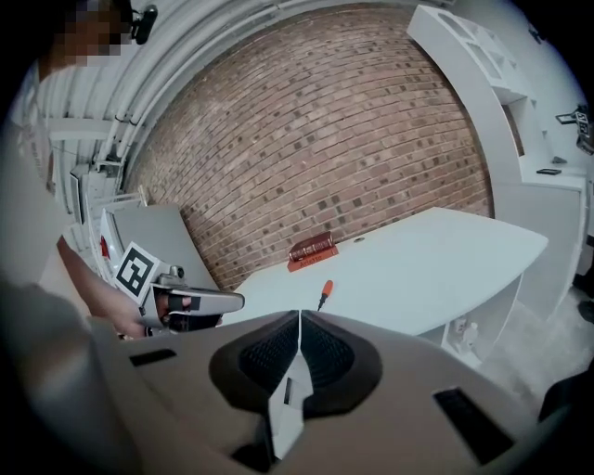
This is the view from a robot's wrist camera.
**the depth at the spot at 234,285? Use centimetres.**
106.1 centimetres.

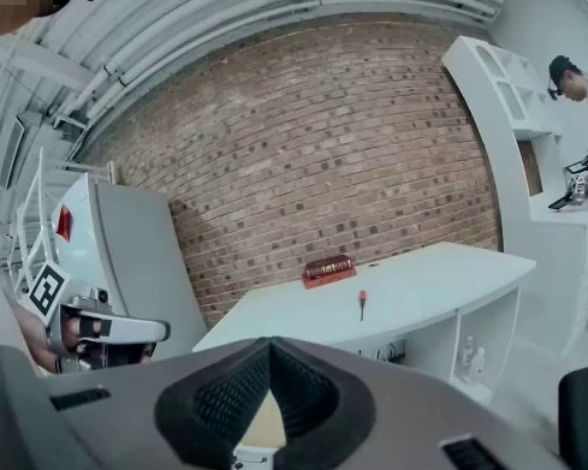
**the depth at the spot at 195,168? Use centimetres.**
106.0 centimetres.

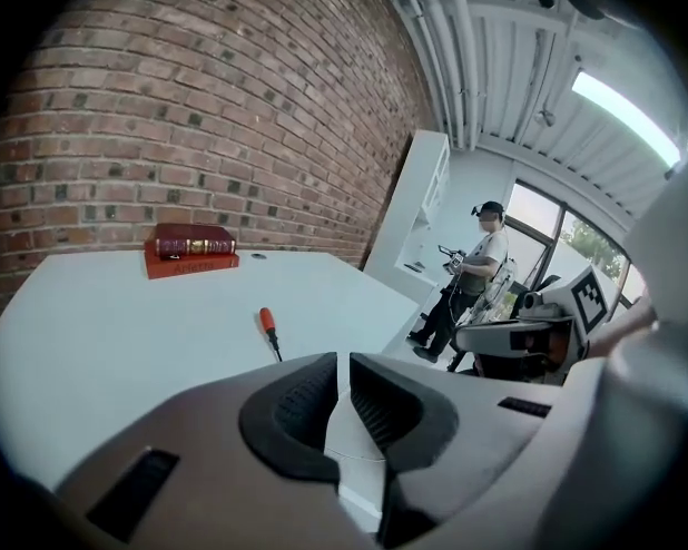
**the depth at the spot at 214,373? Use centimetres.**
18.5 centimetres.

